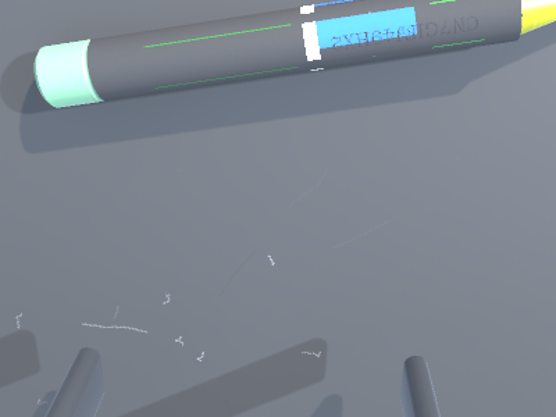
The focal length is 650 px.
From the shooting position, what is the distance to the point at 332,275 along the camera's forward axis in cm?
15.4

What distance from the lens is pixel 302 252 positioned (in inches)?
5.97

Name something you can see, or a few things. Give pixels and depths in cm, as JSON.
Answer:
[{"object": "marker", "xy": [306, 38], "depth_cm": 11.7}]

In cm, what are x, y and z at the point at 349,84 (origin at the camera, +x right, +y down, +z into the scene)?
(1.5, -2.6, 13.2)

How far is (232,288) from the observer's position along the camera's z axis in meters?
0.157

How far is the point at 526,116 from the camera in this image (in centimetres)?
13.3

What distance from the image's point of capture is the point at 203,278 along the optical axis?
157mm

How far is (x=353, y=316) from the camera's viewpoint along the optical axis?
159mm

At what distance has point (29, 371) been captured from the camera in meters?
0.174

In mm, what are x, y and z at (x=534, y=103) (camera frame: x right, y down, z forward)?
(53, -22, 131)

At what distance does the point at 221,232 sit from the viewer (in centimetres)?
15.1
